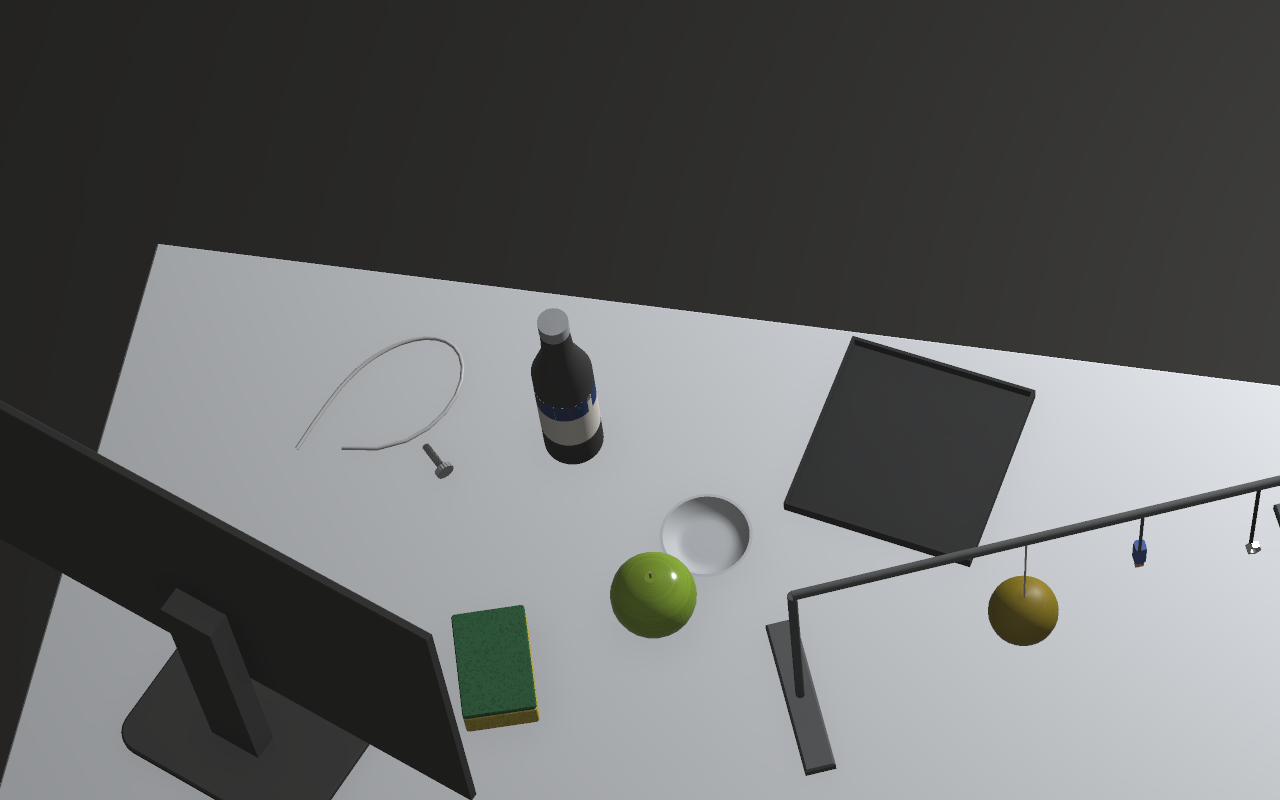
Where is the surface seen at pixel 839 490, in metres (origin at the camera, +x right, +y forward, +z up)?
(0.197, 3.705, -0.089)

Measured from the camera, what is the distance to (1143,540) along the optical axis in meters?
3.494

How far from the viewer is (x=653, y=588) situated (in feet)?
11.765

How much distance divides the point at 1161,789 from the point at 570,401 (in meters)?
0.675

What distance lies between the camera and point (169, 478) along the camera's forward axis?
12.370ft

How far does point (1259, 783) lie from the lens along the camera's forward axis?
352.6cm

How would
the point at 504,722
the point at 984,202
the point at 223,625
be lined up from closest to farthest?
the point at 223,625
the point at 504,722
the point at 984,202

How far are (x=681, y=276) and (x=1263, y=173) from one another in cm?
77.5

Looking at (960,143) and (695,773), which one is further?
(960,143)

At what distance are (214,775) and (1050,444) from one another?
88.2cm

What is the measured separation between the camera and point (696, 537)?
3690mm

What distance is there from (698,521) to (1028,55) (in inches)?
60.11

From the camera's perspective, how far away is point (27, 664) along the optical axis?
15.406ft

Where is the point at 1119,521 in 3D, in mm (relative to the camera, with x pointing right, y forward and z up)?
(437, 3417, -111)

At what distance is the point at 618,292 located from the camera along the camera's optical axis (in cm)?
489.8

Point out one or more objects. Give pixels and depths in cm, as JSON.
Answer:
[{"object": "bolt", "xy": [441, 466], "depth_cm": 373.3}, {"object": "ball", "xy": [1023, 612], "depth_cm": 351.5}]

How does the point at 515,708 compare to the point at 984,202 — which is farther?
the point at 984,202

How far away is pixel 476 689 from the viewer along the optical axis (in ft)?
11.784
